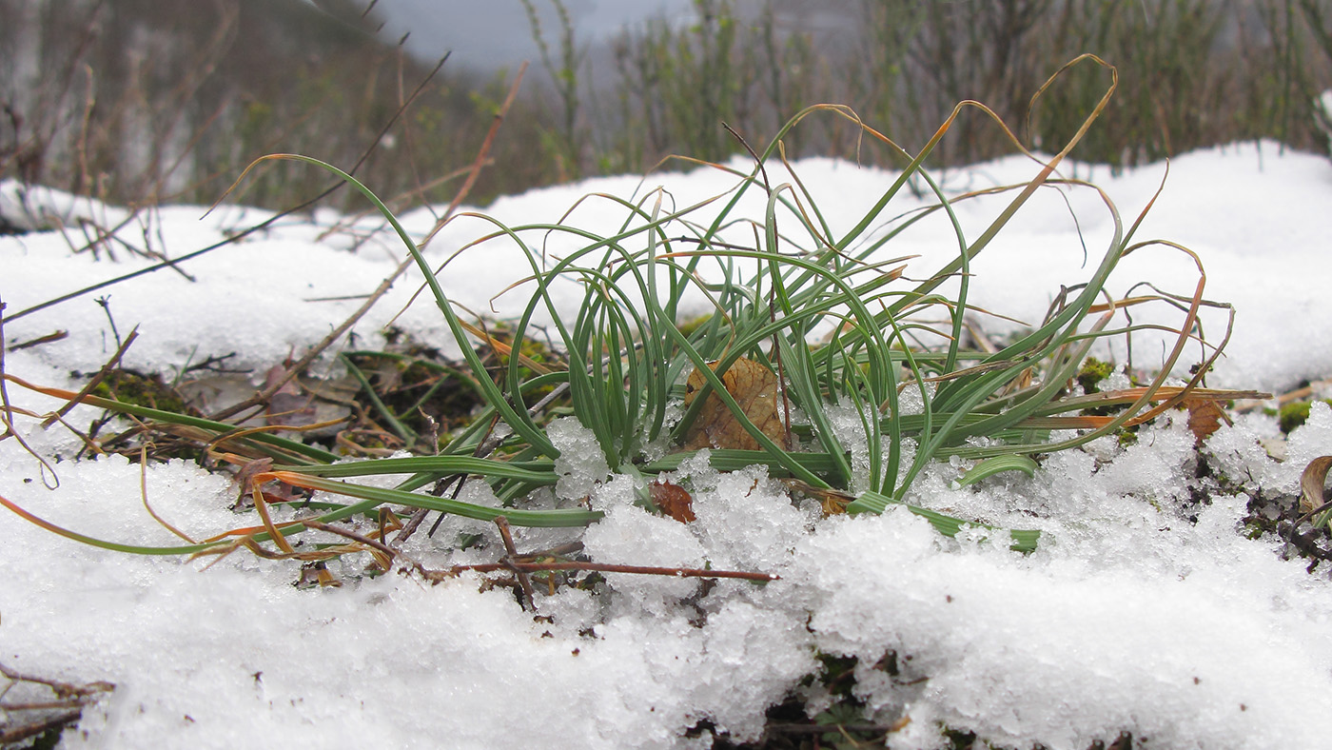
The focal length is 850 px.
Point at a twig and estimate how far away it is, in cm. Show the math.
Location: (385, 283)
Edge pixels: (223, 419), (523, 64)
Size in the image = √((523 − 223)² + (419 − 64)²) = 465 px
Physical size ≈ 19.5 cm
Depth = focal length × physical size / size in the image = 850 × 19.5 / 465 = 35.6 cm
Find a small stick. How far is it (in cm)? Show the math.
Location: (599, 570)
Edge pixels: (426, 570), (781, 579)
Size in the image = √((781 − 426)² + (579 − 570)²) = 355 px
Physical size ≈ 10.6 cm
Depth = focal length × physical size / size in the image = 850 × 10.6 / 355 = 25.4 cm
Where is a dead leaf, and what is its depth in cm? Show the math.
Location: (750, 403)
Edge pixels: (685, 436), (775, 390)
Size in the image = √((775 − 685)² + (436 − 390)²) = 101 px
Physical size ≈ 3.8 cm
Depth = focal length × physical size / size in the image = 850 × 3.8 / 101 = 32.0 cm
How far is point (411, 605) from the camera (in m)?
0.254
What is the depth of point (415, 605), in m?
0.254
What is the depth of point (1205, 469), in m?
0.331
